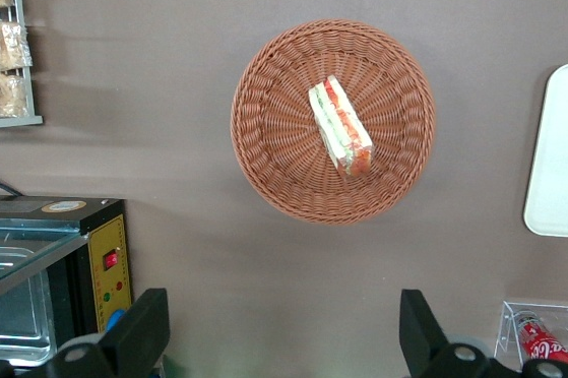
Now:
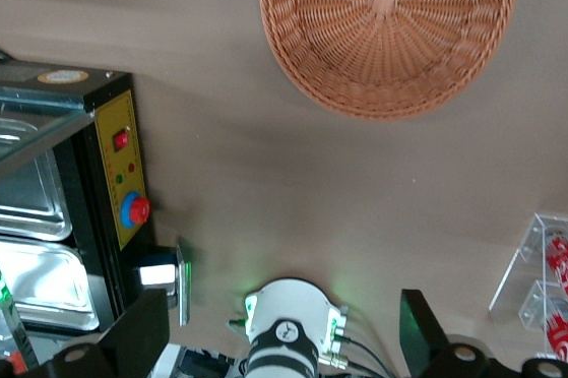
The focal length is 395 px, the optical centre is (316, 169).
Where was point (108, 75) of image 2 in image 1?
[103, 202]
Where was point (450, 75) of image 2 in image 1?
[396, 180]
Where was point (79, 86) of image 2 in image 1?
[77, 213]
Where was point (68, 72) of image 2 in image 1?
[69, 202]
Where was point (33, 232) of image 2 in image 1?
[17, 359]
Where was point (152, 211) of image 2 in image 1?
hidden
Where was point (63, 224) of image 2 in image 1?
[48, 347]
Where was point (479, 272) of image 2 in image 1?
hidden
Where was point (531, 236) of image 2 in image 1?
[505, 324]
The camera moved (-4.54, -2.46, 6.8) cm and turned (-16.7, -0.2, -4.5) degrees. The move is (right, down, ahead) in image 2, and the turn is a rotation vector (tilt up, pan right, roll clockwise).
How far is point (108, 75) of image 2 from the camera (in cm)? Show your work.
Match in image 1: (103, 202)
Lens distortion: small
Corrected for the turn = (103, 202) rotated by (16.7, 0.2, 4.5) degrees = (102, 68)
Shift in y = 68 - 75 = -7 px, too small to triangulate
Depth: about 55.0 cm
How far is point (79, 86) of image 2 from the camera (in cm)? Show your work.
Match in image 1: (77, 213)
Lens distortion: small
Corrected for the turn = (77, 213) rotated by (16.7, 0.2, 4.5) degrees = (77, 78)
Shift in y = 78 - 86 = -8 px, too small to triangulate
Depth: about 50.3 cm
